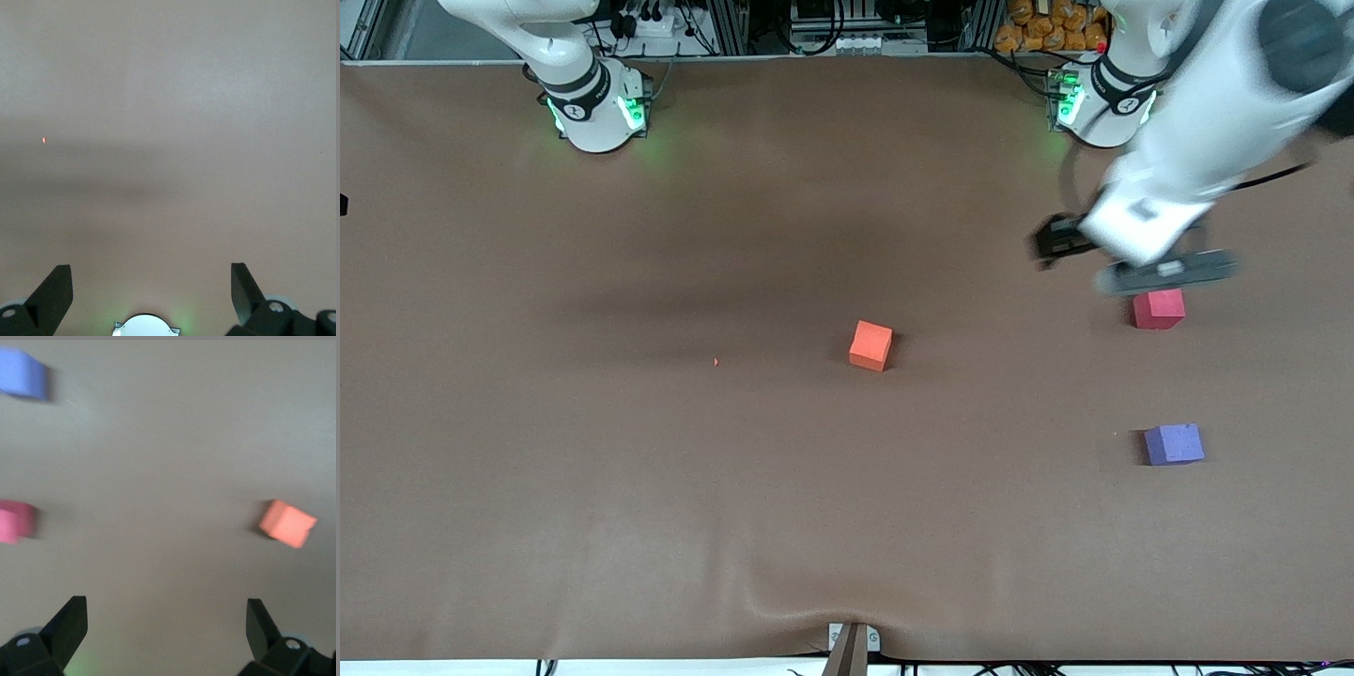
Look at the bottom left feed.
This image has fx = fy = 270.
### Before grasping the pinkish-red cube seen at 3,521, should you move the gripper right?
(a) No
(b) Yes
(a)

### What's the vertical misalignment between the gripper heading and the purple-blue cube seen at 14,371, seen in the wrist cam?
(a) up 25.1 centimeters
(b) down 25.1 centimeters
(a)

### If the hand keeps moving straight where it points, how far until the fingertips are level with the purple-blue cube seen at 14,371?
(a) 26.6 centimeters
(b) 16.2 centimeters
(c) 9.9 centimeters
(a)

